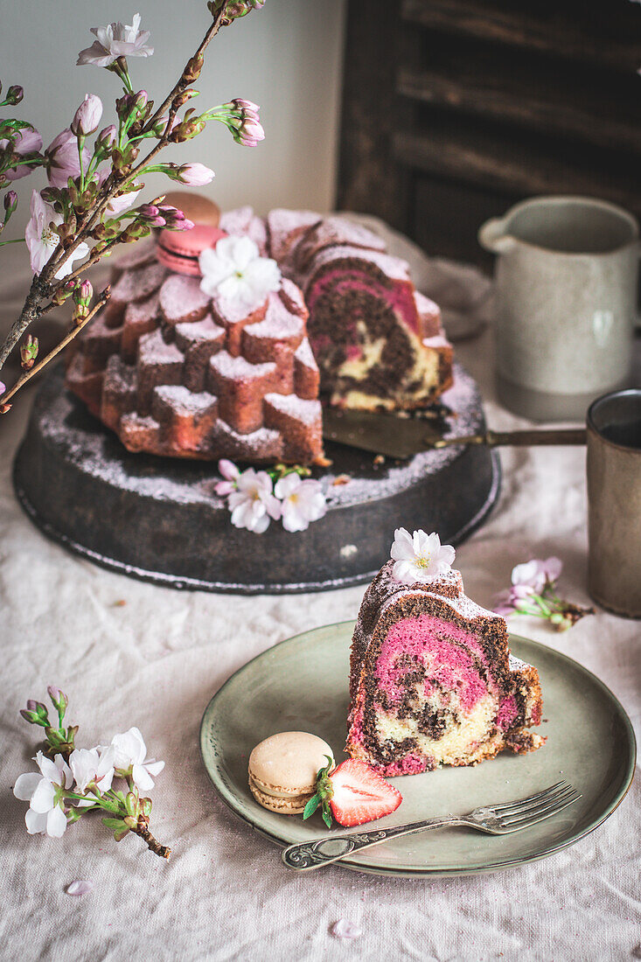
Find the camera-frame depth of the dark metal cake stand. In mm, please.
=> 875 mm
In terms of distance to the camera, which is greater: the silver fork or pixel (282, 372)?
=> pixel (282, 372)
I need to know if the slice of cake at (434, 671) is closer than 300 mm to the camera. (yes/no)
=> no
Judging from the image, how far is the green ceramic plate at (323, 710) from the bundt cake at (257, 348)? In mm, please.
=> 219 mm
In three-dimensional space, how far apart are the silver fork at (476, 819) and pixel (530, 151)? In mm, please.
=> 642 mm
